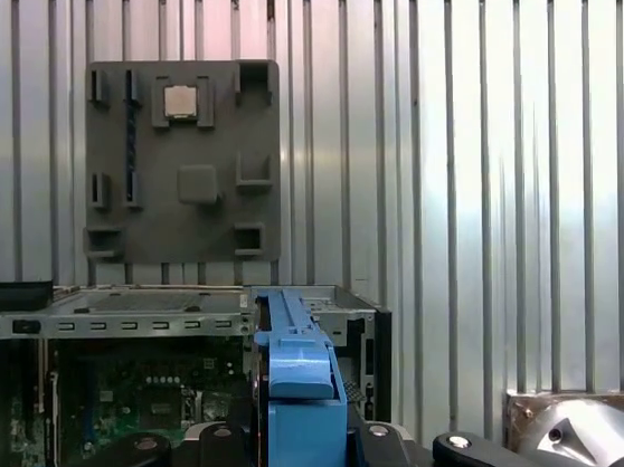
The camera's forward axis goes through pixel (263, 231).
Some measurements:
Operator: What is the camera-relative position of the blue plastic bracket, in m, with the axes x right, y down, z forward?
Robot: 0.010, 0.039, 0.123
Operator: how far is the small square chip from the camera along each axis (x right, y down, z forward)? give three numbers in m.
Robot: -0.087, -0.136, 0.465
